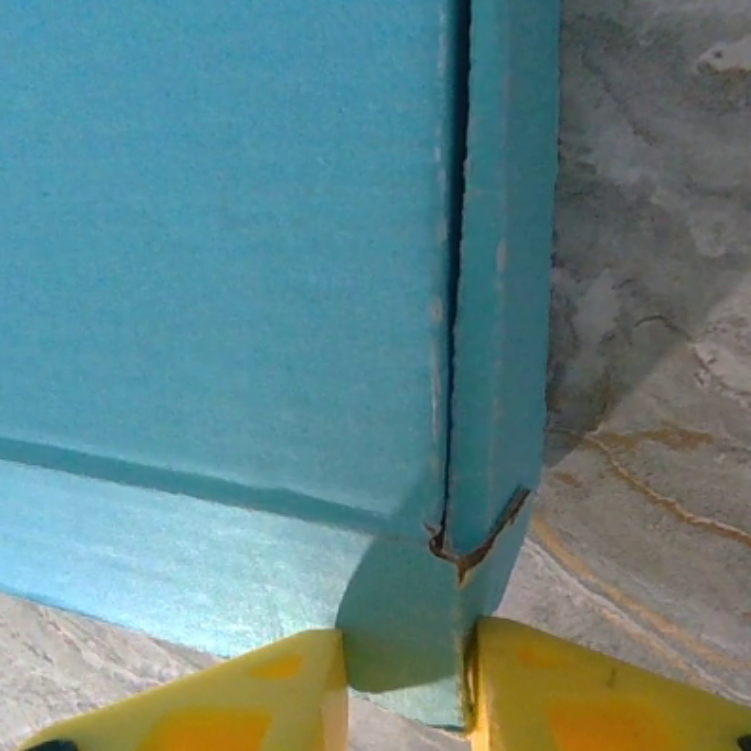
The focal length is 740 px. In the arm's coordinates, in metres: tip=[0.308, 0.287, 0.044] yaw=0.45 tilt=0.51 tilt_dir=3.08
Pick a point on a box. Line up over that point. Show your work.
Box: at (173, 214)
Spot straight below the gripper: (408, 660)
Offset right in the image ≈ -0.032 m
Offset up in the image ≈ 0.056 m
Image right, in the arm's axes = (cos(yaw), sin(yaw)) = (cos(0.45), sin(0.45)) = (0.900, 0.435)
Image up, in the arm's axes = (-sin(yaw), cos(yaw)) = (-0.435, 0.900)
Move = offset right × image right + offset up × image up = -0.032 × (0.900, 0.435) + 0.056 × (-0.435, 0.900) = (-0.053, 0.036) m
Goal = tip + move = (0.308, 0.287) + (-0.053, 0.036) = (0.255, 0.323) m
Length of the move = √((-0.053)² + 0.036²) = 0.064 m
Lined up to begin with (within 0.02 m)? 0.064 ≥ 0.02, so no
